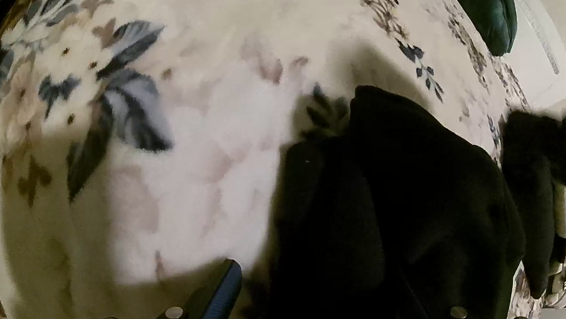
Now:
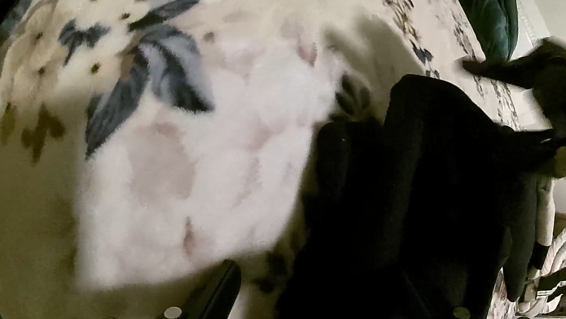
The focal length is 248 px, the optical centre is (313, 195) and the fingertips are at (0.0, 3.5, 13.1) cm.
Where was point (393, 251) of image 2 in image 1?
[378, 265]
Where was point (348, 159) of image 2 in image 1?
[316, 181]
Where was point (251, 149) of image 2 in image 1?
[212, 180]
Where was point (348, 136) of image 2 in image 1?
[318, 155]
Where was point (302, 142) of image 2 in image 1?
[269, 166]
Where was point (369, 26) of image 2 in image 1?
[344, 31]
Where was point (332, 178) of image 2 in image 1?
[297, 202]
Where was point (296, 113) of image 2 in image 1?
[260, 137]
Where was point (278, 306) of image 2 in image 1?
out of view
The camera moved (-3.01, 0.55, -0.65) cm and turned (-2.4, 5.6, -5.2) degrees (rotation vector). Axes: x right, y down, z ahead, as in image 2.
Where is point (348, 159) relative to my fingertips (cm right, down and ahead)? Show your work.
Match in image 1: (316, 181)
Lens distortion: small
Corrected for the turn = (316, 181) rotated by (2.4, -5.6, 5.2) degrees = (293, 170)
Parallax in x = 293 - 348 = -55 px
Pixels from centre = 293 - 313 = -20 px
Depth = (focal length * move right - pixels from centre * move ahead) / parallax = (248 * (-3.01) - (-20) * (-0.65)) / (-55) = (-746.48 - 13) / (-55) = -759.48 / (-55) = 13.8 cm
Right of the camera = (x - centre x) * depth / focal length = (348 - 313) * 13.8 / 248 = 1.9 cm
Down from the camera = (y - centre y) * depth / focal length = (159 - 195) * 13.8 / 248 = -2.0 cm
From the fingertips = (right, down, depth) - fingertips = (1.9, -2.0, 13.8) - (0.0, 3.5, 13.1) = (1.9, -5.5, 0.7) cm
Would the fingertips close on that exact spot? no
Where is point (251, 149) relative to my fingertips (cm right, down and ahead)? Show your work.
Match in image 1: (212, 180)
Lens distortion: small
Corrected for the turn = (212, 180) rotated by (2.4, -5.6, 5.2) degrees = (184, 158)
Parallax in x = 184 - 251 = -67 px
Pixels from centre = 184 - 313 = -129 px
Depth = (focal length * move right - pixels from centre * move ahead) / parallax = (248 * (-3.01) - (-129) * (-0.65)) / (-67) = (-746.48 - 83.85) / (-67) = -830.33 / (-67) = 12.4 cm
Right of the camera = (x - centre x) * depth / focal length = (251 - 313) * 12.4 / 248 = -3.1 cm
Down from the camera = (y - centre y) * depth / focal length = (149 - 195) * 12.4 / 248 = -2.3 cm
From the fingertips = (right, down, depth) - fingertips = (-3.1, -2.3, 12.4) - (0.0, 3.5, 13.1) = (-3.1, -5.8, -0.7) cm
Would the fingertips close on that exact spot? no
